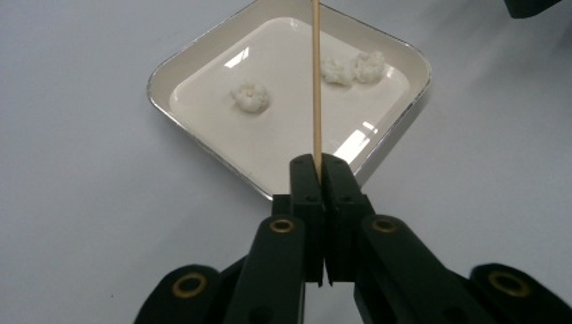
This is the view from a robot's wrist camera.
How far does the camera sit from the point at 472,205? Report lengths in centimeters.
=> That's 16.5 centimeters.
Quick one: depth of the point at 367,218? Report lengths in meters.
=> Around 0.072 meters.
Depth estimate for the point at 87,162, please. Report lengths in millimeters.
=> It's roughly 184 millimeters from the lens.
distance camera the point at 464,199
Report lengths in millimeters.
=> Looks like 167 millimeters.
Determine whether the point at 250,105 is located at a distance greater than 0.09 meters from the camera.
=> Yes.
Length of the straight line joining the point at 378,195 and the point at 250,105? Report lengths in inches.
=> That's roughly 3.8 inches.
